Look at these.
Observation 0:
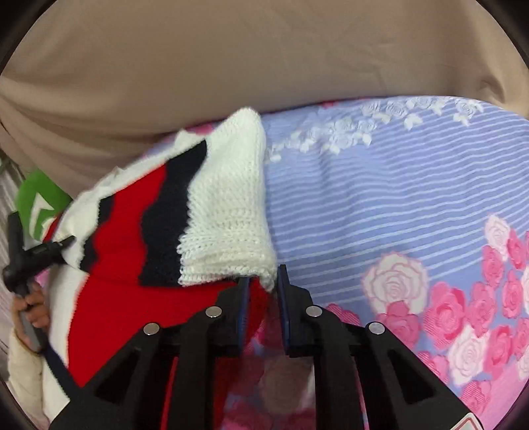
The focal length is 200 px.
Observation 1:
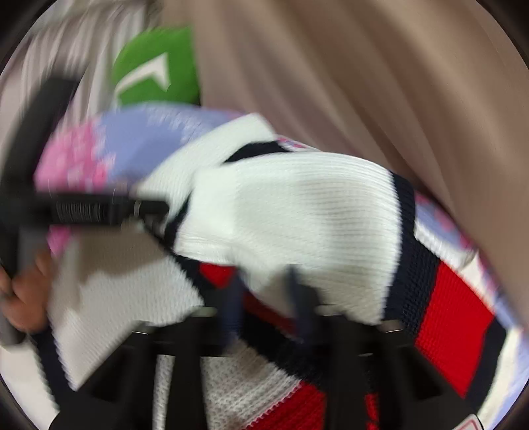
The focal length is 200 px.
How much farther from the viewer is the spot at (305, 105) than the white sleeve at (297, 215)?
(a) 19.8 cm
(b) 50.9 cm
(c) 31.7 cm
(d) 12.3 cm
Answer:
(d) 12.3 cm
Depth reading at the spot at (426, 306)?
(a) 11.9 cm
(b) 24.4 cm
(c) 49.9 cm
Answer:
(a) 11.9 cm
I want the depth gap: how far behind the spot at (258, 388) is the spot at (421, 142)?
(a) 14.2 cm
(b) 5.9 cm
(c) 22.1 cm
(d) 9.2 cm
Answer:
(b) 5.9 cm
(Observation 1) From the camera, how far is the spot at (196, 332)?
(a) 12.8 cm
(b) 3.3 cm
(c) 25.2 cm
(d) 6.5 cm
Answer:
(d) 6.5 cm
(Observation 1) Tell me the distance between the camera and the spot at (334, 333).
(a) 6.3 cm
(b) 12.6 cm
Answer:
(a) 6.3 cm
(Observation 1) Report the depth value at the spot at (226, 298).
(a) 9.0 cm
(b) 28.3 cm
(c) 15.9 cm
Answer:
(a) 9.0 cm
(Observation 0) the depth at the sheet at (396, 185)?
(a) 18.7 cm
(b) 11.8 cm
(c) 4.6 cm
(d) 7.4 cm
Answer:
(b) 11.8 cm
